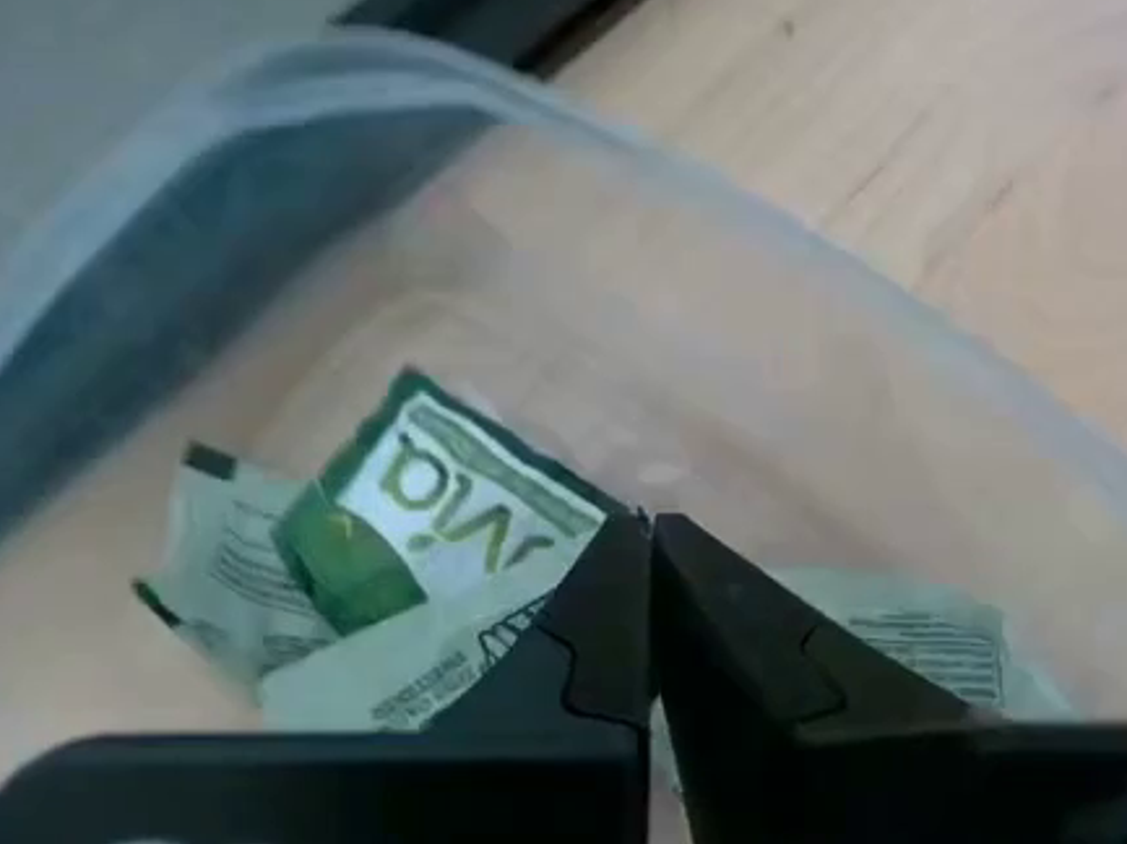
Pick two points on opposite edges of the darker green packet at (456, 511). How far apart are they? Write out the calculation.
Actual size ~ 3.5 cm
Endpoints: (362, 627), (516, 437)
Size in pixels = sqrt((516 - 362)**2 + (627 - 437)**2) = 245 px
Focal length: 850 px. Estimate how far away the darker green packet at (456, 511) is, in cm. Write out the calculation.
Depth = focal length * actual size / size in pixels = 850 * 3.5 / 245 = 12.1 cm
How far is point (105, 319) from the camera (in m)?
0.135
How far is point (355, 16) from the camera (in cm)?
12.6
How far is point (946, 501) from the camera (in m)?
0.129
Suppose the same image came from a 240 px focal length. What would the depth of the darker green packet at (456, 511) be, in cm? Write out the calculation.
Depth = focal length * actual size / size in pixels = 240 * 3.5 / 245 = 3.4 cm
